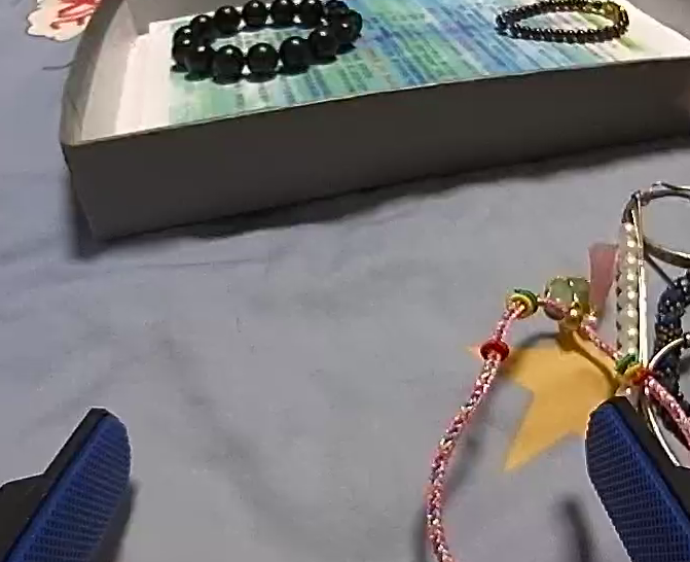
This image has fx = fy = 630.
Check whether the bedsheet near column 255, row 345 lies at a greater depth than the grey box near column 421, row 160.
No.
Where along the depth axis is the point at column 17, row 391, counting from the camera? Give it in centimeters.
Looks like 14 centimeters.
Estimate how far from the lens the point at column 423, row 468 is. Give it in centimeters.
I'd estimate 13 centimeters.
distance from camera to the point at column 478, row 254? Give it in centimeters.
About 18 centimeters from the camera.
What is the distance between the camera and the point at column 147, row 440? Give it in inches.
Roughly 5 inches.
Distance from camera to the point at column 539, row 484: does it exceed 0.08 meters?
Yes.
